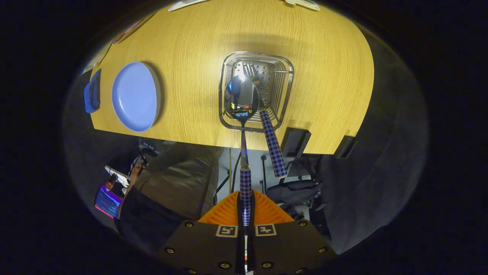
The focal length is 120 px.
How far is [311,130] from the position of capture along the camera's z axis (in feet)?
0.874

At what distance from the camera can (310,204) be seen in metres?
0.871

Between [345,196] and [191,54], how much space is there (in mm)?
1087

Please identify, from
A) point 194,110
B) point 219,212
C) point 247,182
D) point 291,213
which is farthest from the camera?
point 291,213

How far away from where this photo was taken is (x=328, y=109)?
0.746 feet

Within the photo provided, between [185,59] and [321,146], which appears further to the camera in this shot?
[321,146]

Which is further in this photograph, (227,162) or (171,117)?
(227,162)

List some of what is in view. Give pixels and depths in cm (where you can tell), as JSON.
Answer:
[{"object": "shiny metal spoon", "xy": [241, 100], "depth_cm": 13.9}, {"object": "wooden tabletop", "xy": [191, 58], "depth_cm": 16.7}, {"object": "checked-handled fork", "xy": [273, 143], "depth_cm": 13.3}, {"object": "square wire cutlery holder", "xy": [265, 79]}, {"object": "round blue plate", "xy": [135, 96]}]

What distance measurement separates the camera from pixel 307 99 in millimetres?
218

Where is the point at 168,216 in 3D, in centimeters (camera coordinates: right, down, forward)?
(-19.4, 20.8, 20.5)

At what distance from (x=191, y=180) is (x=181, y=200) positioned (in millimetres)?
95

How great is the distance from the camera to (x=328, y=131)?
0.264 meters

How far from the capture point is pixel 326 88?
0.640ft

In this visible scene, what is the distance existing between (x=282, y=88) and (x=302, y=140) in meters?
0.143

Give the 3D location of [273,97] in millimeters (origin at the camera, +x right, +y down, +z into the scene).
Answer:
(49, -96, 219)

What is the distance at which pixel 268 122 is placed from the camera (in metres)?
0.145

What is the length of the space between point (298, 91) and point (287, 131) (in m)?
0.105

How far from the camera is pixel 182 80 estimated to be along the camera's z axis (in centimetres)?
19.8
